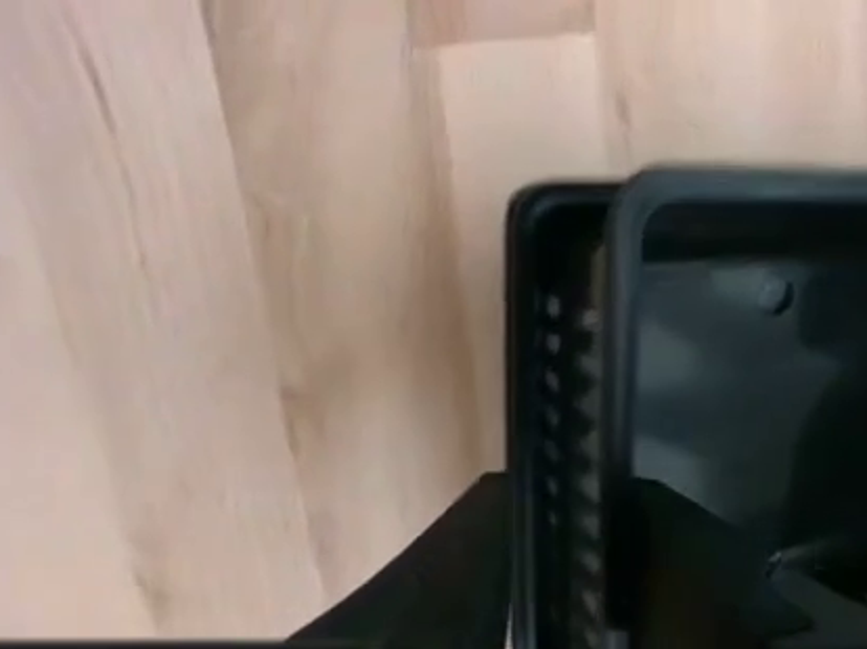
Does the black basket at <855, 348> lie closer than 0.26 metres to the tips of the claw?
Yes.
